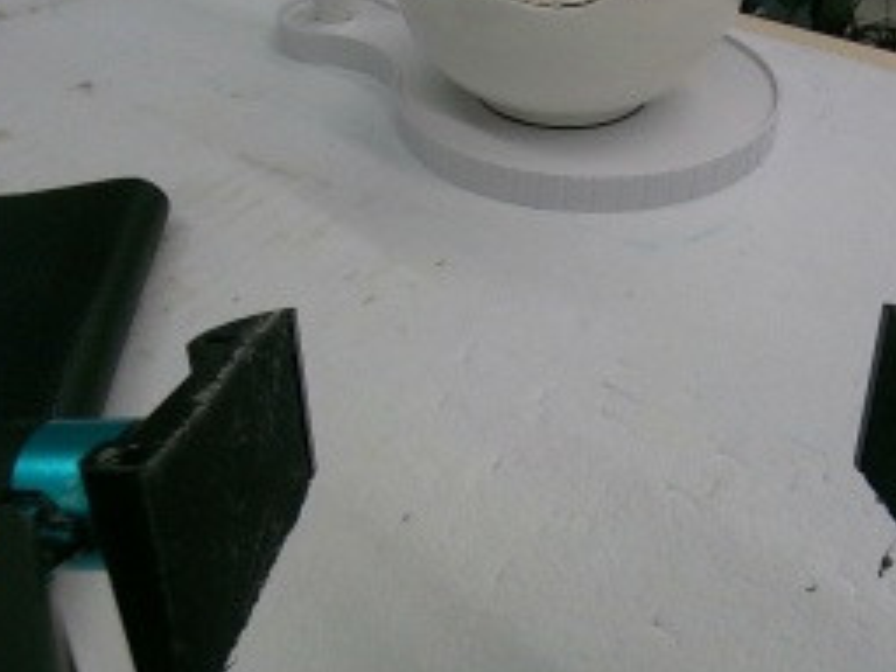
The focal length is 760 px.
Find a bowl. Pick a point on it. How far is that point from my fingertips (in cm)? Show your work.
Where the fingertips would meet: pixel (584, 439), depth ~ 11.2 cm
Bowl: pixel (568, 47), depth ~ 25.6 cm
Forward = object depth - fingertip depth = 25.6 - 11.2 = 14.4 cm
Right of the fingertips ~ 0.6 cm
Down from the fingertips ~ -12.4 cm
Total distance = sqrt(forward**2 + right**2 + down**2) = sqrt(14.4**2 + 0.6**2 + (-12.4)**2) = 19.0 cm
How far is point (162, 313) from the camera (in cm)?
24.5
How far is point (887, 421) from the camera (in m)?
0.11
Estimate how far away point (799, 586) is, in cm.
17.7
